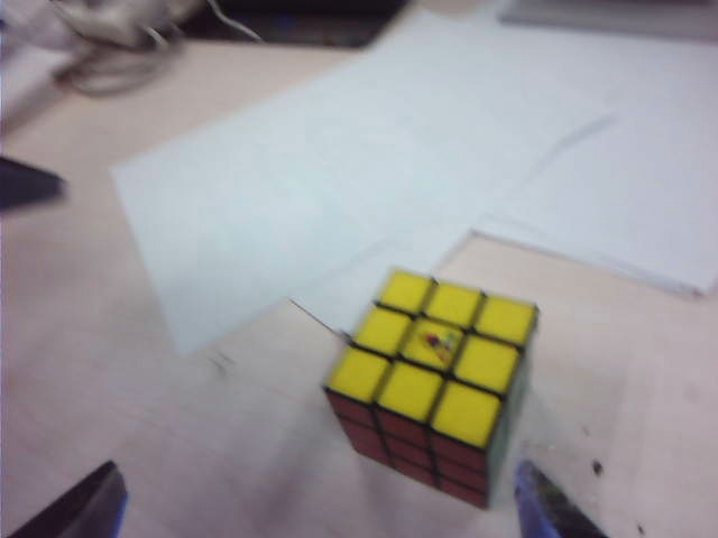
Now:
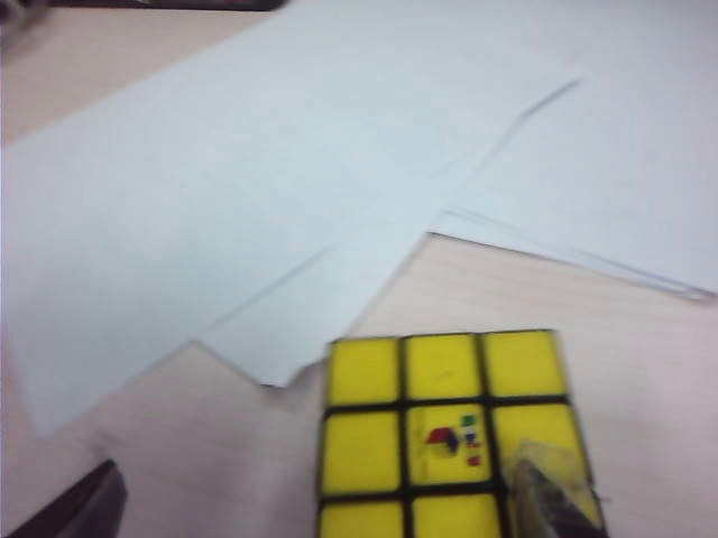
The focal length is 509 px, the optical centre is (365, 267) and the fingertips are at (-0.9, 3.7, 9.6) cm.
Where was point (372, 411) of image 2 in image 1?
[398, 313]
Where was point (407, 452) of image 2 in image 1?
[407, 339]
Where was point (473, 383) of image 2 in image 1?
[466, 319]
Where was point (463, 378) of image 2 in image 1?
[462, 314]
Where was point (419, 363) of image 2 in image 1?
[439, 298]
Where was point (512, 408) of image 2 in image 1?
[481, 340]
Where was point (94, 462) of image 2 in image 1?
[217, 375]
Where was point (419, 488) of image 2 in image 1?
[404, 358]
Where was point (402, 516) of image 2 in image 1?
[386, 368]
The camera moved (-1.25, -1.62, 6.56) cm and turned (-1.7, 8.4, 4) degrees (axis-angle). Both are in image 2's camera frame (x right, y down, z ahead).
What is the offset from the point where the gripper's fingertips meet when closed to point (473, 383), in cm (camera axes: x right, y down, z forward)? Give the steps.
In image 1: (466, 319)
Lens distortion: small
With the camera's turn undone = (466, 319) rotated by (1.7, -8.4, -4) degrees = (393, 299)
Disparity in y = 299 − 383 = -84 px
Pixels from centre = 299 − 267 = 32 px
Depth = (focal length × move down − pixels from centre × move ahead) ÷ disparity = (509 × (-1.62) − 32 × 6.56) ÷ (-84) = (-824.58 − 209.92) ÷ (-84) = -1034.5 ÷ (-84) = 12.3 cm
Right of the camera = (x − centre x) × depth ÷ focal length = (473 − 365) × 12.3 ÷ 509 = 2.6 cm
Down from the camera = (y − centre y) × depth ÷ focal length = (383 − 267) × 12.3 ÷ 509 = 2.8 cm
Offset = (right, down, depth) − fingertips = (2.6, 2.8, 12.3) − (-0.9, 3.7, 9.6) = (3.5, -0.9, 2.7) cm
Between the fingers? no
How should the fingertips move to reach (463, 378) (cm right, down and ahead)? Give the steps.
In image 1: (462, 314)
Lens distortion: small
With the camera's turn undone = (462, 314) rotated by (1.7, -8.4, -4) degrees = (389, 294)
Disparity in y = 294 − 378 = -84 px
Pixels from centre = 294 − 267 = 27 px
Depth = (focal length × move down − pixels from centre × move ahead) ÷ disparity = (509 × (-1.62) − 27 × 6.56) ÷ (-84) = (-824.58 − 177.12) ÷ (-84) = -1001.7 ÷ (-84) = 11.9 cm
Right of the camera = (x − centre x) × depth ÷ focal length = (463 − 365) × 11.9 ÷ 509 = 2.3 cm
Down from the camera = (y − centre y) × depth ÷ focal length = (378 − 267) × 11.9 ÷ 509 = 2.6 cm
Offset = (right, down, depth) − fingertips = (2.3, 2.6, 11.9) − (-0.9, 3.7, 9.6) = (3.2, -1.1, 2.3) cm
Between the fingers? no
